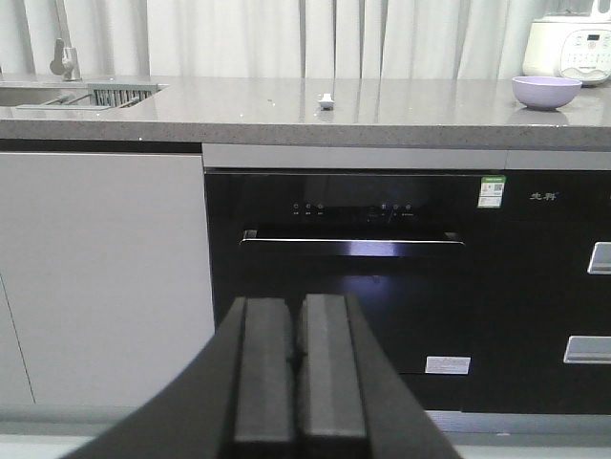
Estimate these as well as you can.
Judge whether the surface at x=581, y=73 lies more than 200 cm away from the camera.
no
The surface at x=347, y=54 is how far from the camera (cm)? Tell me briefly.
Its depth is about 144.5 cm.
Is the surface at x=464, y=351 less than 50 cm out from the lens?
no
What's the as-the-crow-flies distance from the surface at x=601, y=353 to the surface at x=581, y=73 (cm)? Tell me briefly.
About 71.3 cm apart.
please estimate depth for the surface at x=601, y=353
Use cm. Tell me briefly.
Close to 107.9 cm.
